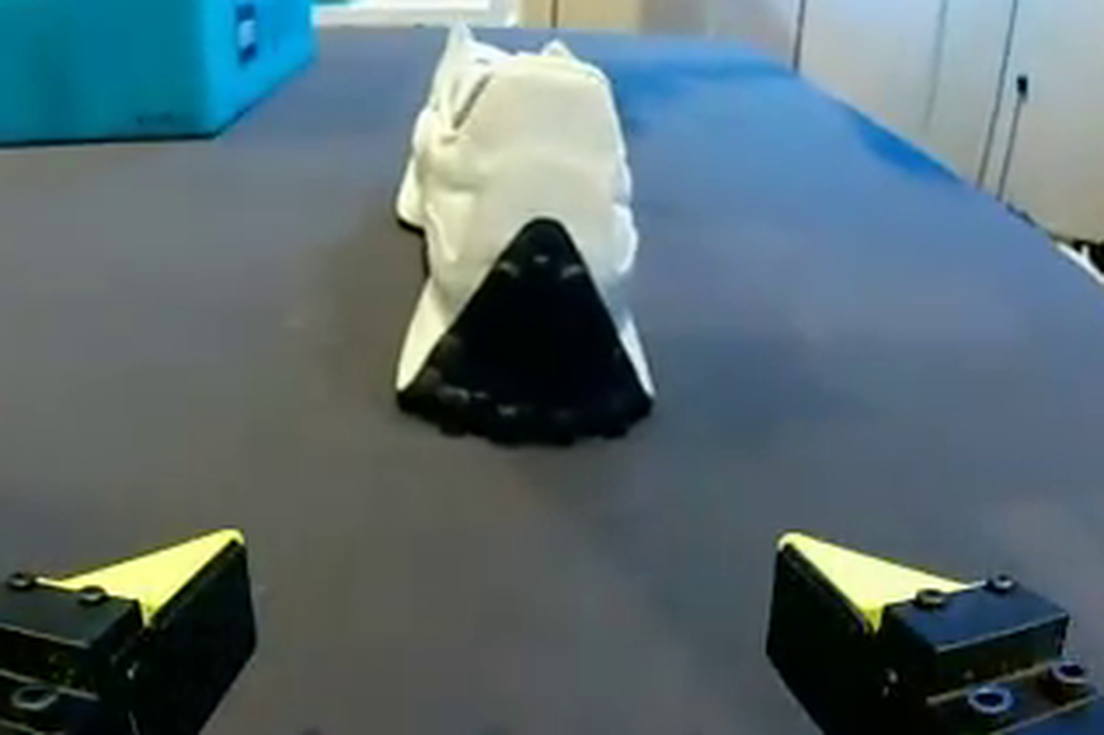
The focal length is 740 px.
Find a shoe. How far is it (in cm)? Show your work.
Location: (517, 353)
Edge pixels: (524, 57), (524, 440)
Apparent size = 440 - 57 = 383 px
Real size ~ 12.5 cm
Depth = focal length * real size / apparent size = 740 * 12.5 / 383 = 24.2 cm
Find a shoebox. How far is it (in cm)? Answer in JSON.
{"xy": [154, 50], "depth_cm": 52.5}
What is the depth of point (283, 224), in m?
0.41
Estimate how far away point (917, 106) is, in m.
2.15
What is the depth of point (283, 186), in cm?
46.2
